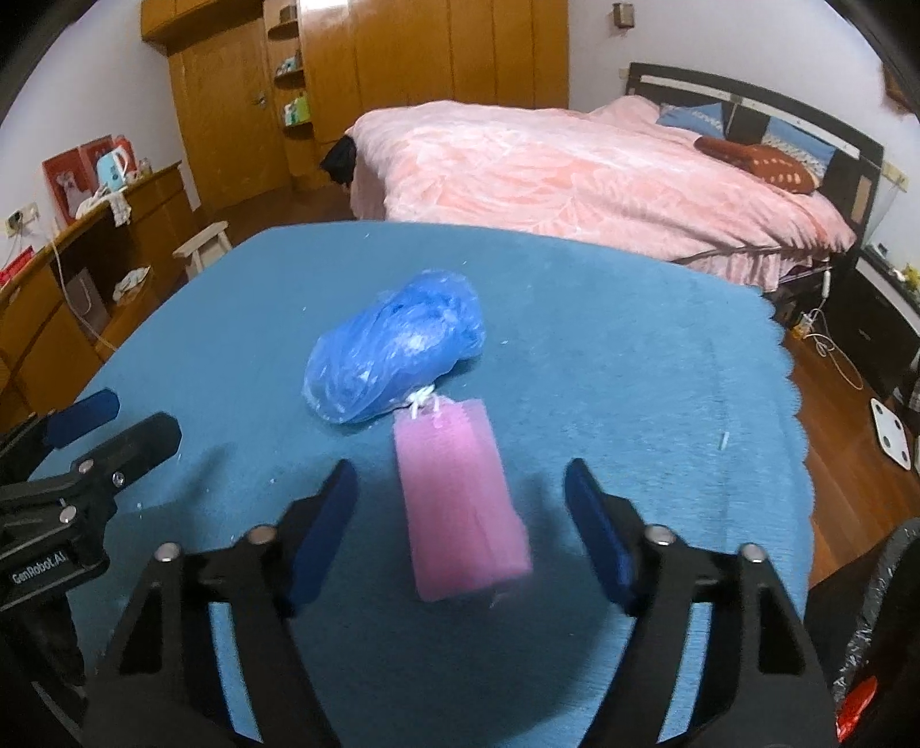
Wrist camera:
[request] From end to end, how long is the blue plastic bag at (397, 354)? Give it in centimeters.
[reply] About 9.8cm.
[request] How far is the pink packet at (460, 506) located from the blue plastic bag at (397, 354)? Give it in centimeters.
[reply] About 6.8cm.
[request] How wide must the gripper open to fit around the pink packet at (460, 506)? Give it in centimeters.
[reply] About 3.9cm.
